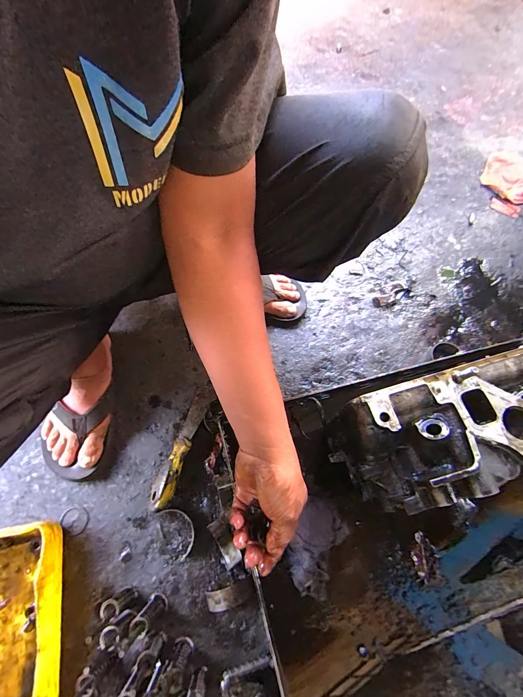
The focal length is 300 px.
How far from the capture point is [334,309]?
61.5 cm

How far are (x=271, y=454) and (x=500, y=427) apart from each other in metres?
0.22

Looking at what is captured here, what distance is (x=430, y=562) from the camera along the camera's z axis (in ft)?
1.45

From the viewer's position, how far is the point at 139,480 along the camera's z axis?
483 mm

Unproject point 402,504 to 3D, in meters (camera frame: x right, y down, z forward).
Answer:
(0.140, 0.155, 0.302)

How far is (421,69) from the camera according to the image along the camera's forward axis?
0.91 m

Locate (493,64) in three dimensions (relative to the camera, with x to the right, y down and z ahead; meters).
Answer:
(0.710, -0.869, 0.930)

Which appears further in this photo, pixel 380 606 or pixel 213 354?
pixel 380 606

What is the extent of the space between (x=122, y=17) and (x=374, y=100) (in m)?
0.18

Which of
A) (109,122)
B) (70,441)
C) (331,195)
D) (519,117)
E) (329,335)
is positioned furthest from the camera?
(519,117)

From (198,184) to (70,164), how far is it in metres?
0.09

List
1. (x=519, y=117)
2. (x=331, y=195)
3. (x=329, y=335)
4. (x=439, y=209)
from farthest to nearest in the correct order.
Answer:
(x=519, y=117)
(x=439, y=209)
(x=329, y=335)
(x=331, y=195)

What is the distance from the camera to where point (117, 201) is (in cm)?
21.9

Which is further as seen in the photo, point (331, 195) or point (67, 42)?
point (331, 195)

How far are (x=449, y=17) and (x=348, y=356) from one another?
1340 mm

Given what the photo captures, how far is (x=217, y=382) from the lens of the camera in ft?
1.01

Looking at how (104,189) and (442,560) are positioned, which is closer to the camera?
(104,189)

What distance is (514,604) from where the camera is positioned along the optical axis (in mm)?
428

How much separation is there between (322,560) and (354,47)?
1.37 metres

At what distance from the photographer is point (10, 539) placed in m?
0.44

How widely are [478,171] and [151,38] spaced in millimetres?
904

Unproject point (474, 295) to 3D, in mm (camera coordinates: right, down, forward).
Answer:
(442, -109, 631)

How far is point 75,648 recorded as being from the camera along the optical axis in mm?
402
